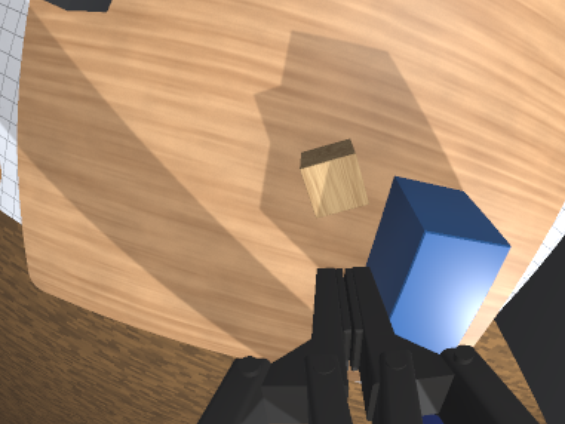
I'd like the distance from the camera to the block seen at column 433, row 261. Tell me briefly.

169 mm, roughly.

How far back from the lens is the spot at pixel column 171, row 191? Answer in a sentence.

It's 245 mm away.

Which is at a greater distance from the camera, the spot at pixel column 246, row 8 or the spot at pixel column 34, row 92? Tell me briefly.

The spot at pixel column 34, row 92, I'd say.

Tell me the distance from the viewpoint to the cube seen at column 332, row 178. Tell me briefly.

Approximately 199 mm.

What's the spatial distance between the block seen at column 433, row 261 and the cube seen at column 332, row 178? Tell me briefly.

Estimated: 70 mm.

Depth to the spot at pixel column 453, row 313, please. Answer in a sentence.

Its depth is about 183 mm.

